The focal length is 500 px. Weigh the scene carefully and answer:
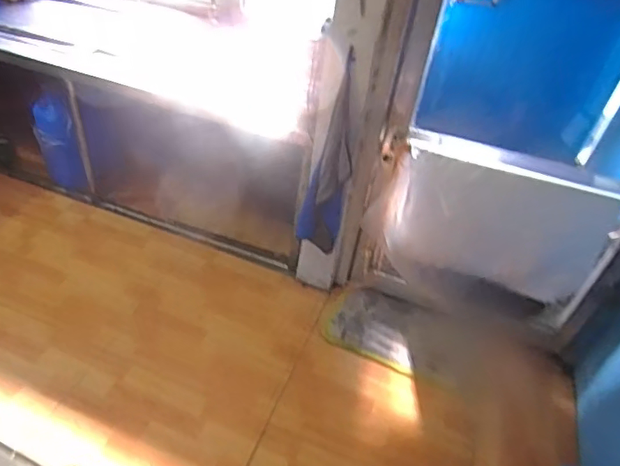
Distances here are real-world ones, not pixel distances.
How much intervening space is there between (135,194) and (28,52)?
750 millimetres

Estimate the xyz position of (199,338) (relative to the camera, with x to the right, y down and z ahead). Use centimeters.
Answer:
(-40.6, 38.4, 179.4)

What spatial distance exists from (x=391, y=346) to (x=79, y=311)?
1.193 m

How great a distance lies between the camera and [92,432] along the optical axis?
1.482 metres

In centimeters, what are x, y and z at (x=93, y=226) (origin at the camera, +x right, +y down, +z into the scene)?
(-98.1, -2.9, 219.9)

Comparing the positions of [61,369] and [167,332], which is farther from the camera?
[167,332]

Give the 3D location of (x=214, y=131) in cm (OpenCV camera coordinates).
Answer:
(-42.0, -44.1, 218.5)

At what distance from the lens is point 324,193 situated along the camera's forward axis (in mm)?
1681

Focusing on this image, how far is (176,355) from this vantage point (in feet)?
5.682

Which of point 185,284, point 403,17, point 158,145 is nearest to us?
point 403,17

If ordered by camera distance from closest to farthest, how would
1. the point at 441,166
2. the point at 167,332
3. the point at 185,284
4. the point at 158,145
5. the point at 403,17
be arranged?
the point at 403,17
the point at 441,166
the point at 167,332
the point at 185,284
the point at 158,145

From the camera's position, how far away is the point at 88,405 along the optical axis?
59.24 inches

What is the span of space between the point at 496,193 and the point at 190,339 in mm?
1137

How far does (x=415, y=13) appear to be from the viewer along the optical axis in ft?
4.601

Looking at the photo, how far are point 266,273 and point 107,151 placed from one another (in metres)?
0.984

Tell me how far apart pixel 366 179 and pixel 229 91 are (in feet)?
2.830

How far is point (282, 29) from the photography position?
2414mm

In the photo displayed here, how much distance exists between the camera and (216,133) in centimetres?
218.3

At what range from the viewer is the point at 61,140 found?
2330 mm

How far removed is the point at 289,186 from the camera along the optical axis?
7.018 ft

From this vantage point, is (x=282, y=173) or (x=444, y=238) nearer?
(x=444, y=238)

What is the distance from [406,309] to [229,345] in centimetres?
71.7

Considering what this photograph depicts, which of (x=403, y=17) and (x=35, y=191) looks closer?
(x=403, y=17)
